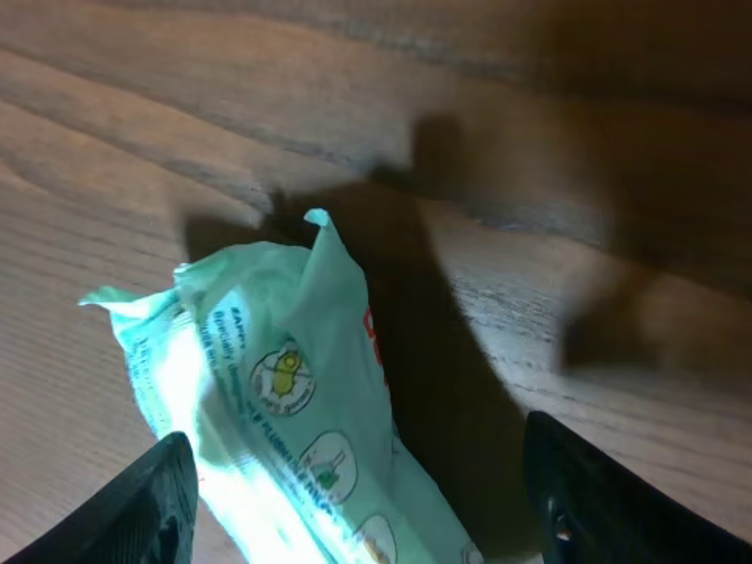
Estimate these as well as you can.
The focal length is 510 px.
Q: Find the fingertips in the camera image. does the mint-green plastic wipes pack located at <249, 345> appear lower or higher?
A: higher
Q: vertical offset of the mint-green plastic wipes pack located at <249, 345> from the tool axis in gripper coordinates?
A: up by 0.9 inches
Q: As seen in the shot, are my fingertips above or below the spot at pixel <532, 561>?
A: above
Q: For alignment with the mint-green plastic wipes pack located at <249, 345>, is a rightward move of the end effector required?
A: no
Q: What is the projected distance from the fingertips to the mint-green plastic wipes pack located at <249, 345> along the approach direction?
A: approximately 0.3 inches
